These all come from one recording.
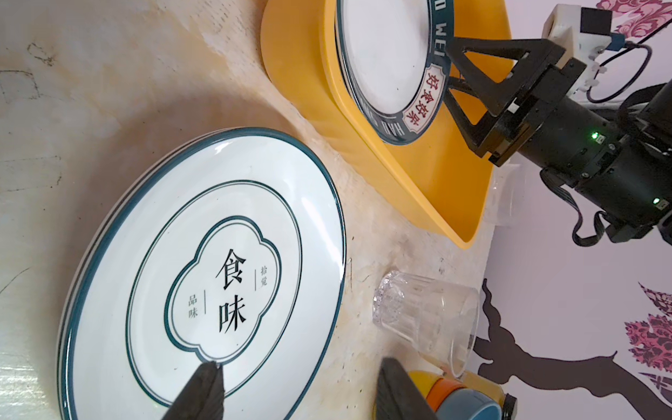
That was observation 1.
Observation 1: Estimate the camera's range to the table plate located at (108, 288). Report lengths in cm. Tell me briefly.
Maybe 15.6 centimetres.
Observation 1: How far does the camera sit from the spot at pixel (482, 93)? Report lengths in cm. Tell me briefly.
Looks like 31.3 centimetres.
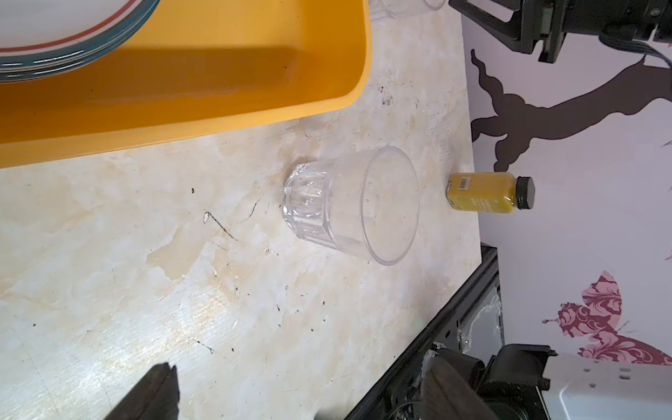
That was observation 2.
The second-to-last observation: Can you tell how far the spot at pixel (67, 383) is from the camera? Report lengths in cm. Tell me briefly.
I'd say 13.9 centimetres.
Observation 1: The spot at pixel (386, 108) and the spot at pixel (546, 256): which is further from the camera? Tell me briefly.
The spot at pixel (546, 256) is further away.
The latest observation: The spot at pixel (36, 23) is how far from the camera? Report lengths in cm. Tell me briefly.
Maybe 13.9 centimetres.
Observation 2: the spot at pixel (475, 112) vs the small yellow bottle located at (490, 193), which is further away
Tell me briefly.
The spot at pixel (475, 112) is further away.
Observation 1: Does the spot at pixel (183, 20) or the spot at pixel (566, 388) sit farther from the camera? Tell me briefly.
The spot at pixel (566, 388), it's more distant.
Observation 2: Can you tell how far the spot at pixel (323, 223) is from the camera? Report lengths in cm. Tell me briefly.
It's 27.7 centimetres away.
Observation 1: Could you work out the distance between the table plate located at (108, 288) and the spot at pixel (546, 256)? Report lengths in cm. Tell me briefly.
Looks like 87.0 centimetres.
